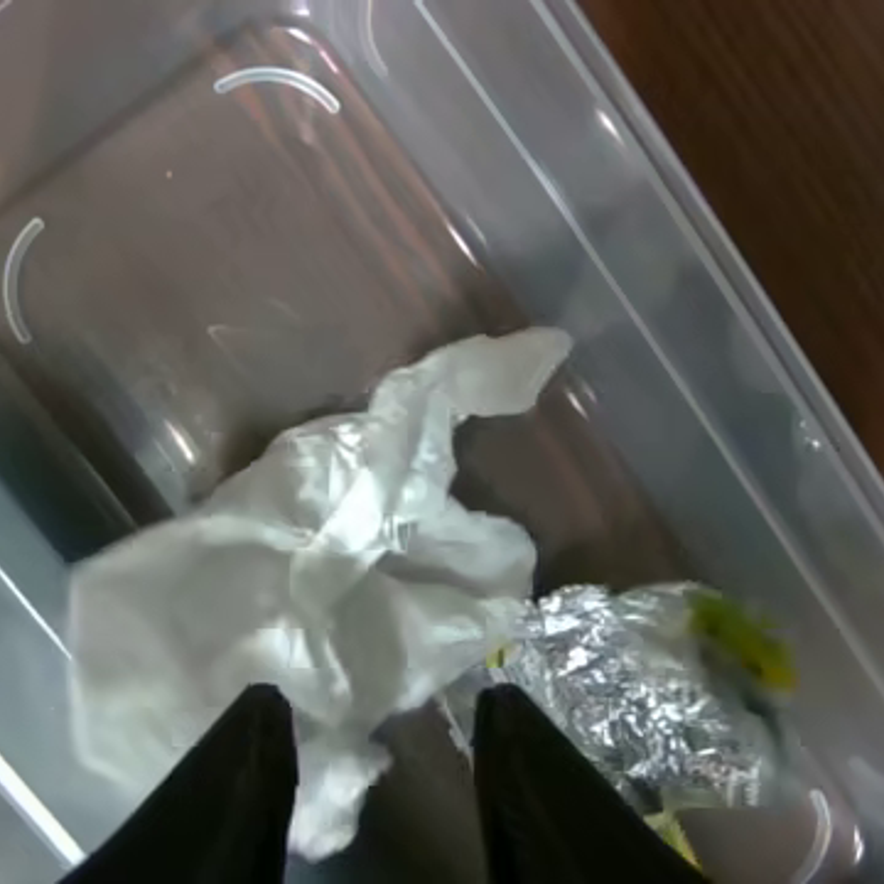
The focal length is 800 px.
In the camera's view, which way, left or right, should the silver foil be pushed to move it away from the gripper?
Answer:
Right.
To find the silver foil in a copy of this photo rotated 180 degrees, should you look on the right or left?
Answer:
Left.
